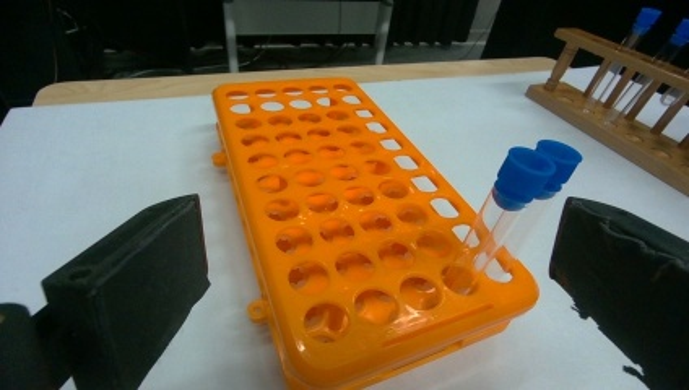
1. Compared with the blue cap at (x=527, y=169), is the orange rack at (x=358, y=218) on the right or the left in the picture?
left
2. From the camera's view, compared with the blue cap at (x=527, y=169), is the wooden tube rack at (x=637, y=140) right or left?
right
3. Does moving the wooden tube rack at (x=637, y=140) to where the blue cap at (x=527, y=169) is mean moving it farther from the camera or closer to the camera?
closer
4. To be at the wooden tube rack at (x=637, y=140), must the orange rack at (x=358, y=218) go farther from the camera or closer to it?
farther
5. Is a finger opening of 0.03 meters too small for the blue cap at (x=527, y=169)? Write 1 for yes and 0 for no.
0
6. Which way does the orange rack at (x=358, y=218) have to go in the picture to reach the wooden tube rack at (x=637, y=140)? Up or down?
up
